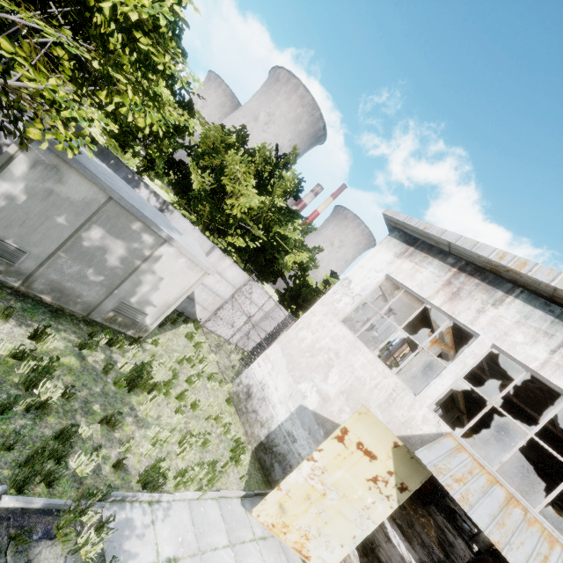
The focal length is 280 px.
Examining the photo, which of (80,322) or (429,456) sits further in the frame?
(80,322)

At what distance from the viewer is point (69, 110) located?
4.30 m

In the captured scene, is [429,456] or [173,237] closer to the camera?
[429,456]

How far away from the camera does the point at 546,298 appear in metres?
8.09

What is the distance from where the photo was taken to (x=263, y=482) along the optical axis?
9.02 meters

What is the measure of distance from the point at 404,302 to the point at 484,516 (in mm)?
10526

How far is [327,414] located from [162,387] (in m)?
5.29

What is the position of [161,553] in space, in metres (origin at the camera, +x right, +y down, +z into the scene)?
(-2.14, 4.84, 5.01)

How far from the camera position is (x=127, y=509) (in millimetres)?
5113

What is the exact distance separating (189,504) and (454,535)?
98.6 ft

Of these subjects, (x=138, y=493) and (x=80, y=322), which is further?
(x=80, y=322)

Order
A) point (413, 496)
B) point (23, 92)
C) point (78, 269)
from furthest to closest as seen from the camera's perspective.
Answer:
1. point (413, 496)
2. point (78, 269)
3. point (23, 92)

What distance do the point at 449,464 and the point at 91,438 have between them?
7.75m

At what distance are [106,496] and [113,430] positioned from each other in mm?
1499

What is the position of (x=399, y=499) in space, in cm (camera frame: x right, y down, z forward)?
(303, 557, 720)

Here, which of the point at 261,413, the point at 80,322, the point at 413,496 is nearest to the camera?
the point at 80,322

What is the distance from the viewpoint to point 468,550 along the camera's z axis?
24.2 metres

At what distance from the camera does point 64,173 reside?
20.5ft

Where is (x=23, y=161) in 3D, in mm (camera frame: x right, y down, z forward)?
(-5328, -2478, 5809)

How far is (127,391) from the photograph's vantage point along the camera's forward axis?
732 cm

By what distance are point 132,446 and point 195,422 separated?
2404 millimetres

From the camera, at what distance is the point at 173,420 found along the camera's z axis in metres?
7.90

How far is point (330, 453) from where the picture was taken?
6.81 m
